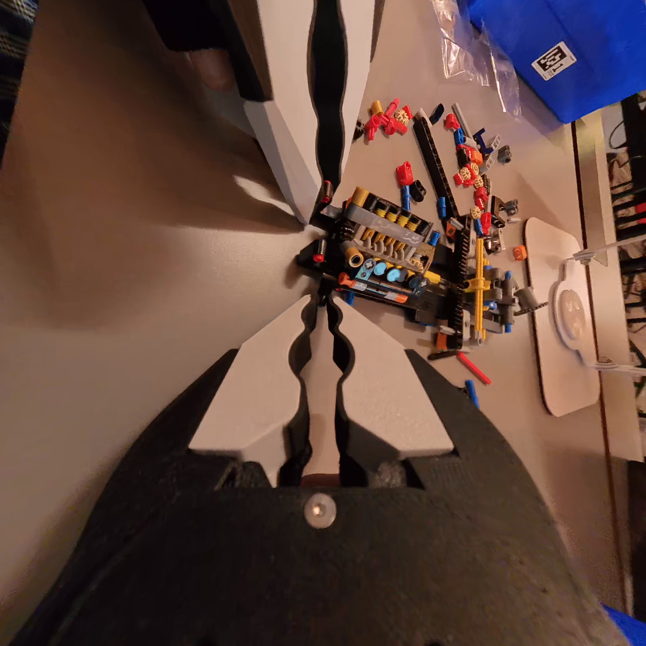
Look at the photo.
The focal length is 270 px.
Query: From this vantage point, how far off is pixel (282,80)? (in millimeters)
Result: 93 mm
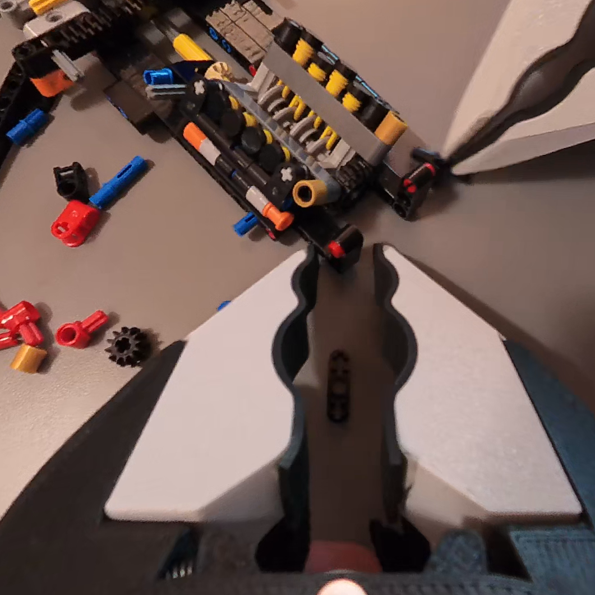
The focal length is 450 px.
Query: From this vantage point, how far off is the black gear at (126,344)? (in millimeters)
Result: 156 mm
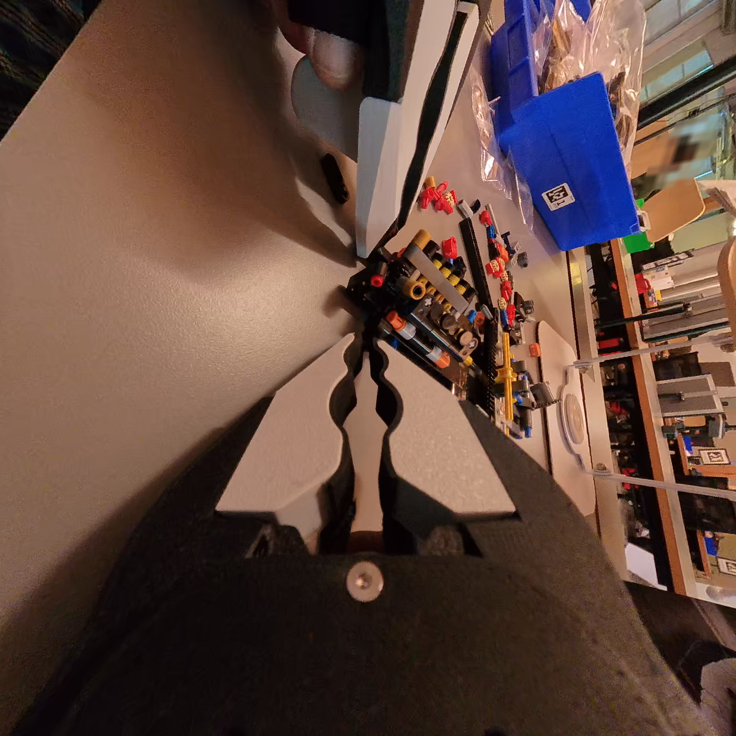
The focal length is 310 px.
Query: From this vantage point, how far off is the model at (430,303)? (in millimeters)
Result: 146 mm
